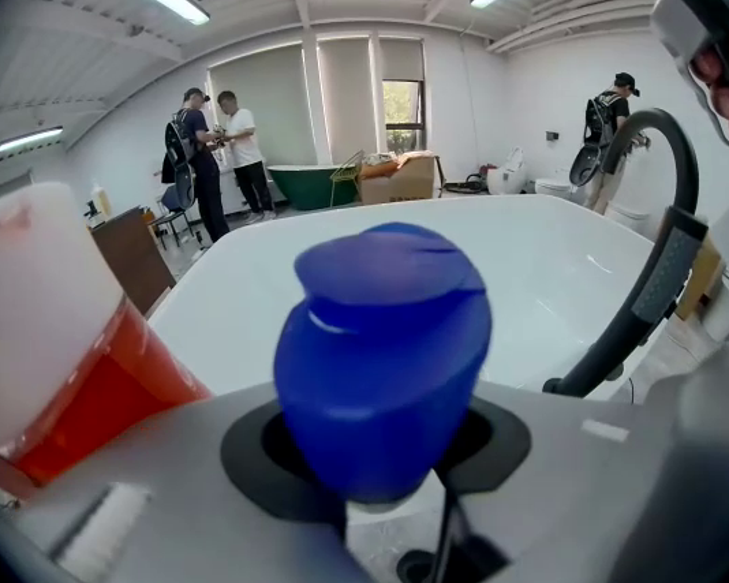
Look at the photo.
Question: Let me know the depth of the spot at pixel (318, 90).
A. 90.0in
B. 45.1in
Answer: A.

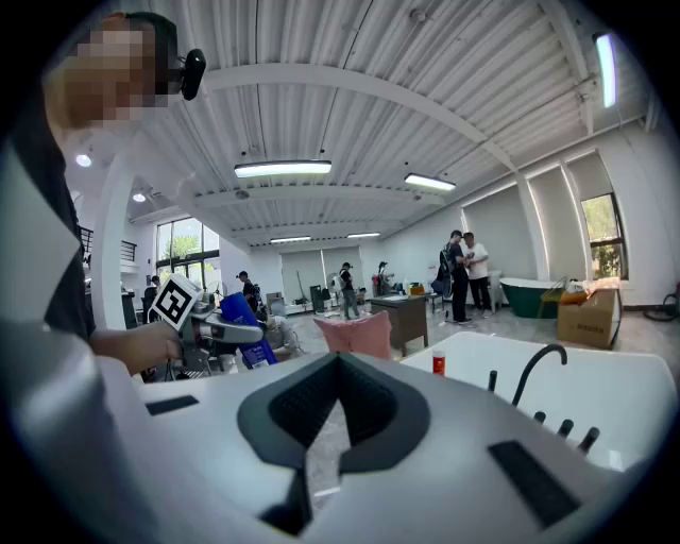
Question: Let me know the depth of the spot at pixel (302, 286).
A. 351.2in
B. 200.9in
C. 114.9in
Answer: B.

